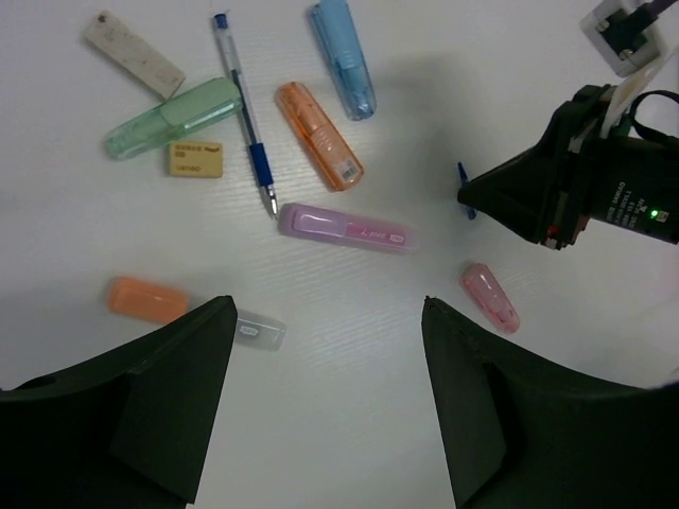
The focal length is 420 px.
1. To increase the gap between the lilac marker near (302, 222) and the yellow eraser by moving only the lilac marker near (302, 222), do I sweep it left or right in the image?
right
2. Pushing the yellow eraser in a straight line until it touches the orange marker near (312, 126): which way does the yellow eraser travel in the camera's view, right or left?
right
